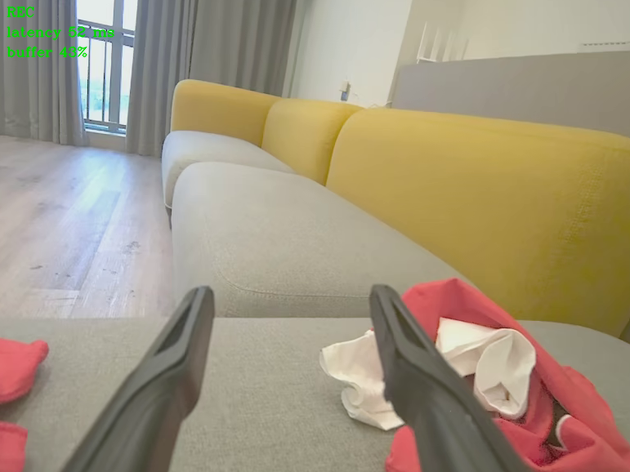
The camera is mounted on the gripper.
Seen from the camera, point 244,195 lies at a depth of 40.7 in.
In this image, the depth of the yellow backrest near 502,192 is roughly 33.9 in.
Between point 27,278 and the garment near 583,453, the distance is 51.8 in.
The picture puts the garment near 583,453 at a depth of 8.8 in.
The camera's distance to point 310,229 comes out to 33.0 in.
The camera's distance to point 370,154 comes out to 55.5 in.
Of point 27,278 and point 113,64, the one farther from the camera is point 113,64.
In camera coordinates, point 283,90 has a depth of 140.8 in.
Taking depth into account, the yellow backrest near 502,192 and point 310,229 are 16.1 in apart.
